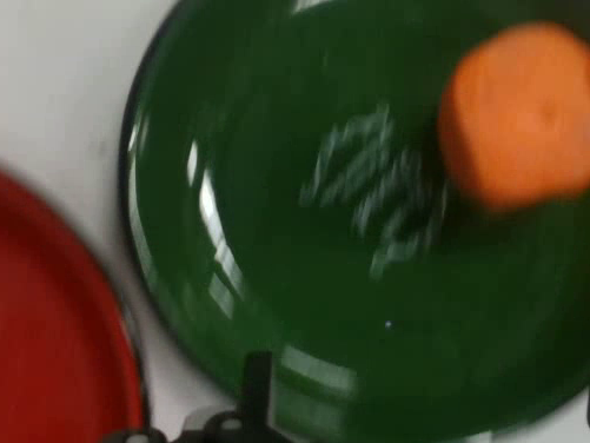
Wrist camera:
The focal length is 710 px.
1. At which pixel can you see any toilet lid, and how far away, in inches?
no toilet lid in this image
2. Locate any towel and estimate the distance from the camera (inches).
not in this picture
3. How far is the plate seen at (286, 116) away from the spot at pixel (462, 272) in inches?
4.0
